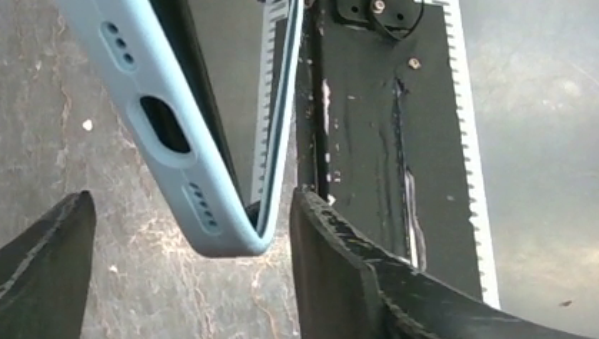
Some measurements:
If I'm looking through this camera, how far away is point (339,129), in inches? Roughly 18.6 inches.
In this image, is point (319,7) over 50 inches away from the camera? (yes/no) No
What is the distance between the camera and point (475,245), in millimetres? The camera is 481 millimetres from point (475,245).
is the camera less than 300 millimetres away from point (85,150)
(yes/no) No
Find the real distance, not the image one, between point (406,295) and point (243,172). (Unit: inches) My estimate is 1.2 inches.
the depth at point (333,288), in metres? Point (333,288) sits about 0.102 metres away.
